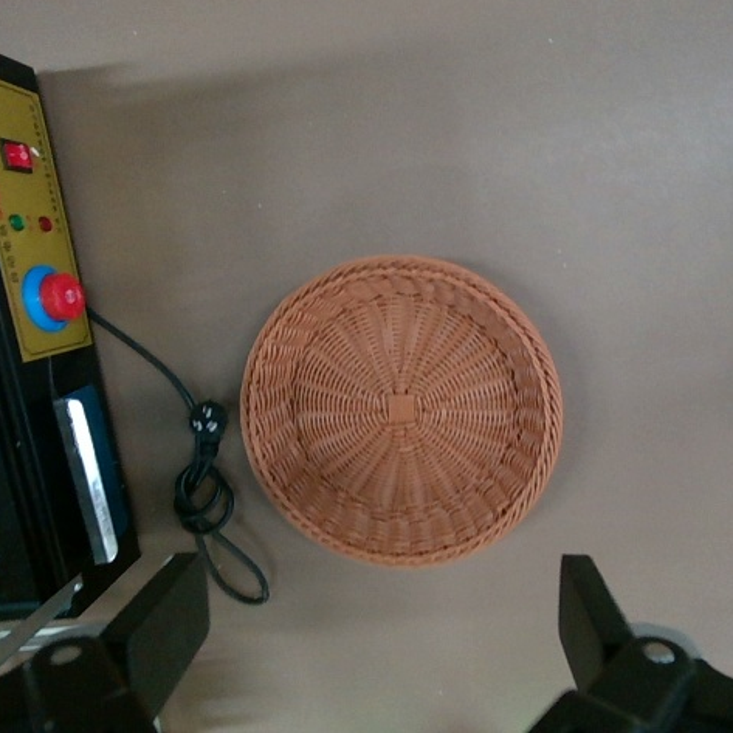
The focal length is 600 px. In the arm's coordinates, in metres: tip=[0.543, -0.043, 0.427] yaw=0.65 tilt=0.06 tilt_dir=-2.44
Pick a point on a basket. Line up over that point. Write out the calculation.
Basket: at (403, 406)
Going straight down, the gripper lands at: (442, 350)
Error right in the image ≈ -0.039 m
Error up in the image ≈ -0.056 m
Image right, in the arm's axes = (cos(yaw), sin(yaw)) = (cos(0.65), sin(0.65)) = (0.796, 0.605)
Image up, in the arm's axes = (-sin(yaw), cos(yaw)) = (-0.605, 0.796)
Move = error right * image right + error up * image up = -0.039 * (0.796, 0.605) + (-0.056) * (-0.605, 0.796) = (0.003, -0.068) m
New position = tip + move = (0.543, -0.043) + (0.003, -0.068) = (0.546, -0.111) m
Distance to move = sqrt(0.003^2 + (-0.068)^2) = 0.068 m
Lined up to begin with (within 0.02 m)? 0.068 >= 0.02, so no
